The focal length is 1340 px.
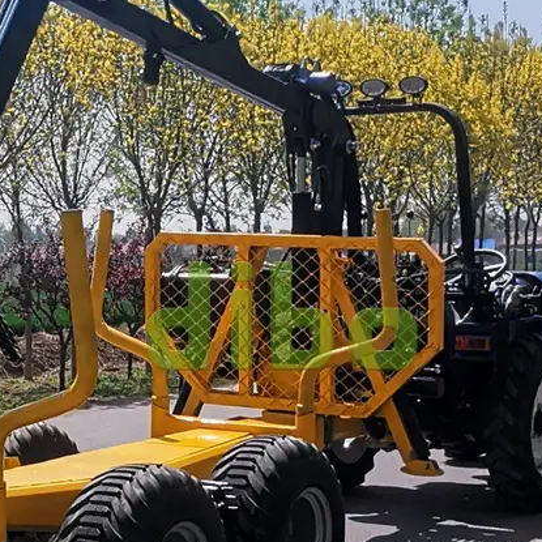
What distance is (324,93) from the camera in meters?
9.22

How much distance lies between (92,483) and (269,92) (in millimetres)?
4034

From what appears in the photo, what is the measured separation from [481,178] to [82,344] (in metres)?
24.3

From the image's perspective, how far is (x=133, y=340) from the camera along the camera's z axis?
8232 mm

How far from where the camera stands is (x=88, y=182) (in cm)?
1971

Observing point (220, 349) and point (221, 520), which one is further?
point (220, 349)

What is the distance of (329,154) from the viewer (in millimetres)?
9319

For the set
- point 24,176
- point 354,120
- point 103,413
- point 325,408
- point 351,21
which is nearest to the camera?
point 325,408

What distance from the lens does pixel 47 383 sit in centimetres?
1921

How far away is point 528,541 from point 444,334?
1.40 meters

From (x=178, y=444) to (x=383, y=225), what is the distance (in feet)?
5.26

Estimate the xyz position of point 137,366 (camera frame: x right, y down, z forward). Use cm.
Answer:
(-205, 147, 2057)

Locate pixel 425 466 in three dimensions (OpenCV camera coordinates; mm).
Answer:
(937, 1193, 8274)

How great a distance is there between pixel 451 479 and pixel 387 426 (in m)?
2.22

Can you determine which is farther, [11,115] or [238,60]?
[11,115]

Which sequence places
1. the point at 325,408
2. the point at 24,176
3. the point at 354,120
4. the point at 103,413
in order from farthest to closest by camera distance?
1. the point at 354,120
2. the point at 24,176
3. the point at 103,413
4. the point at 325,408

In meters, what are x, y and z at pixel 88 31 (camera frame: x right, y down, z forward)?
(-2.53, -3.31, 18.26)

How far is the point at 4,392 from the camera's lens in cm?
1752

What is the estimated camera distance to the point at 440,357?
30.3 ft

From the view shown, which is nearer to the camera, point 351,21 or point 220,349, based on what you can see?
point 220,349

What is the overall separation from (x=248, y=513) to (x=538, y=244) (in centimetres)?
4264

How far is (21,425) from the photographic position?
17.9ft

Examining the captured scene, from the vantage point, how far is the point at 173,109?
64.5ft
